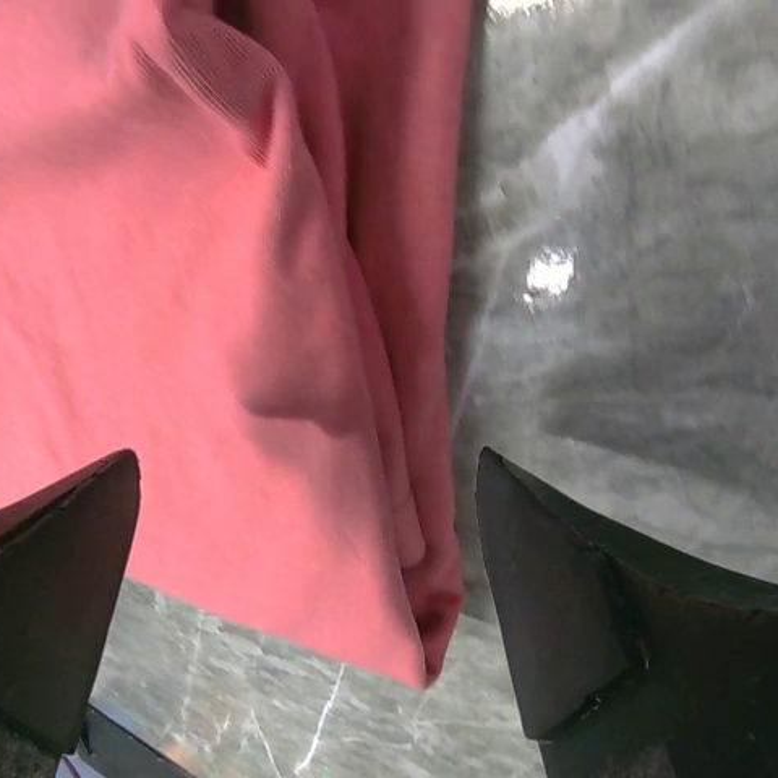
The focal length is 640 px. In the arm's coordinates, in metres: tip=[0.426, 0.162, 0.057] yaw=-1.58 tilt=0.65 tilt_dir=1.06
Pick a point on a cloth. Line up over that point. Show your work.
Cloth: at (143, 226)
Where the gripper would land: (320, 450)
Offset right in the image ≈ -0.053 m
Offset up in the image ≈ 0.046 m
Image right, in the arm's axes = (cos(yaw), sin(yaw)) = (cos(-1.58), sin(-1.58)) = (-0.009, -1.000)
Image up, in the arm's axes = (-sin(yaw), cos(yaw)) = (1.000, -0.009)
Move = offset right × image right + offset up × image up = -0.053 × (-0.009, -1.000) + 0.046 × (1.000, -0.009) = (0.046, 0.053) m
Target = tip + move = (0.426, 0.162) + (0.046, 0.053) = (0.472, 0.215) m
Distance to move = √(0.046² + 0.053²) = 0.070 m
Lined up before moving (within 0.02 m)? 0.070 ≥ 0.02, so no
